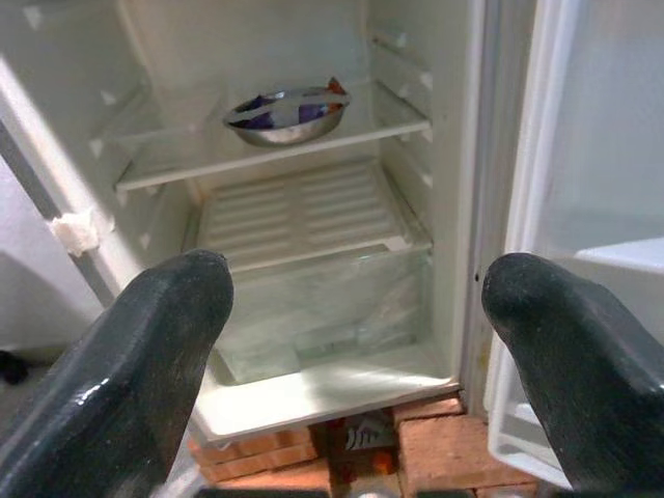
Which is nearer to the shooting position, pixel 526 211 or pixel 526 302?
pixel 526 302

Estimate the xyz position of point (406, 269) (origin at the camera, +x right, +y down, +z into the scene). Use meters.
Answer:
(0.108, 0.029, 0.623)

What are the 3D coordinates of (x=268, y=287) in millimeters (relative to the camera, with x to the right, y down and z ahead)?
(-91, 54, 600)

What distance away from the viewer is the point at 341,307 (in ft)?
2.134

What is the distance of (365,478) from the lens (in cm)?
77.4

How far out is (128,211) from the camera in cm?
50.4

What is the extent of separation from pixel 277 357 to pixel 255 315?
0.106m

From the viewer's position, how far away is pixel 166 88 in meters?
0.658

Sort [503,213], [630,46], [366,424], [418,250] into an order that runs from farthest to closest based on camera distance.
[366,424] > [418,250] > [503,213] > [630,46]

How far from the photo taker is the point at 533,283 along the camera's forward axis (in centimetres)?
8.5

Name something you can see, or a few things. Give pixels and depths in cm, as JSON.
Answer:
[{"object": "metal bowl", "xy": [286, 112], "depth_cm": 50.8}]

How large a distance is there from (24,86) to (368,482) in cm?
76.8

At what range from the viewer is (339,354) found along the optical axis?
0.719 m

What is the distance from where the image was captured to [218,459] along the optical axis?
70.6 cm

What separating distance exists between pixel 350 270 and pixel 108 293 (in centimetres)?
30.6

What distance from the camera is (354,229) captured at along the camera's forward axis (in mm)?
610

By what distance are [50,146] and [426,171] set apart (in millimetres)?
414

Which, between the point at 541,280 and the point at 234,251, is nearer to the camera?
the point at 541,280
